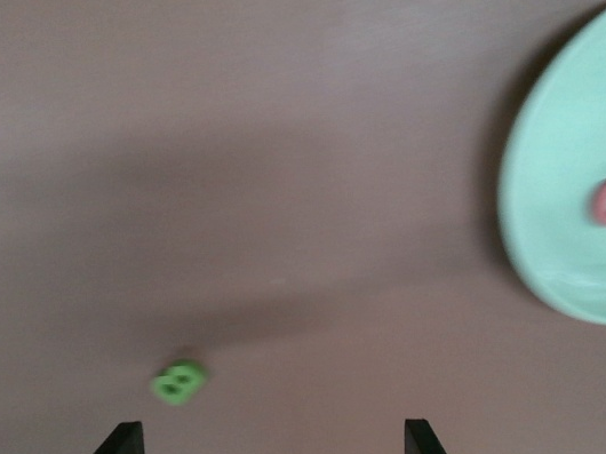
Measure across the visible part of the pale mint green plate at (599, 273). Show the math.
Physical size ≈ 16.8 cm
Opposite edges: (582, 30), (582, 318)
Size in the image = 318 - 30 = 288 px
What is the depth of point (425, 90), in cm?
25.1
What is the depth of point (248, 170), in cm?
26.1
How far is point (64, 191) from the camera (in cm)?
25.9
